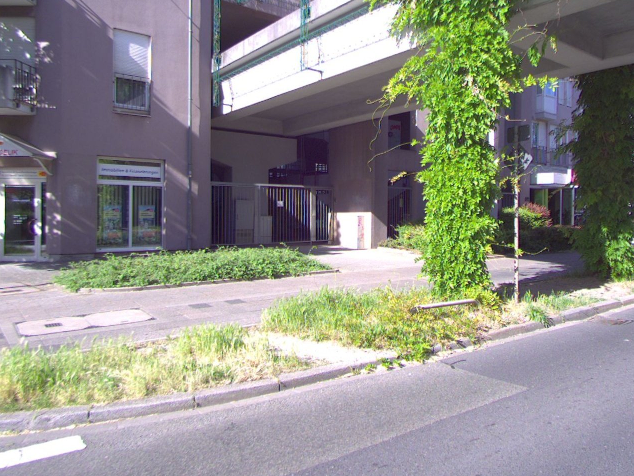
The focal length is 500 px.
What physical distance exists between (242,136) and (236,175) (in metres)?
1.46

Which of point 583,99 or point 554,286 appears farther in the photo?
point 583,99

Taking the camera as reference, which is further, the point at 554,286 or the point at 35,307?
the point at 554,286

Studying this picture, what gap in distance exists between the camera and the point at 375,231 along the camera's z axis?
57.5 feet

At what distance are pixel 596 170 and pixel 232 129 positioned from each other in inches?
505

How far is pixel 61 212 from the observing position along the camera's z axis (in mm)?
13335

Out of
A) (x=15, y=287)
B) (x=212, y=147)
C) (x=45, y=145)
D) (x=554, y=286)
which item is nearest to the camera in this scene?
(x=15, y=287)

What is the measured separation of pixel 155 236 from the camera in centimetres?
1579

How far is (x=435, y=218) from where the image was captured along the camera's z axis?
757 cm

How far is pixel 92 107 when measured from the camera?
44.8ft

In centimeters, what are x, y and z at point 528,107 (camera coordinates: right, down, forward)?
(1002, -593, 2293)

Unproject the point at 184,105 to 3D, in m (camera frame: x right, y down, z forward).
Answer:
(-4.06, -3.91, 15.16)

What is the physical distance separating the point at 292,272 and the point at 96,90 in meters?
7.86

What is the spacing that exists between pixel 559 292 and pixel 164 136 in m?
11.4

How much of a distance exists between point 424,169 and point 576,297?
137 inches

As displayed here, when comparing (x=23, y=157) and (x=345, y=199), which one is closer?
(x=23, y=157)

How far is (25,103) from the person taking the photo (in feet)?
42.0

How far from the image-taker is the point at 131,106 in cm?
1434

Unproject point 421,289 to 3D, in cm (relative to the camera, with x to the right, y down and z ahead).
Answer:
(167, 78, 797)

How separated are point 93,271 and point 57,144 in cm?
554

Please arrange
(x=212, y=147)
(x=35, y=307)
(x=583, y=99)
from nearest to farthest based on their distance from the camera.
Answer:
(x=35, y=307), (x=583, y=99), (x=212, y=147)

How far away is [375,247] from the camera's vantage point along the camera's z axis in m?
17.4

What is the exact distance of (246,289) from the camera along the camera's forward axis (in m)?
8.99
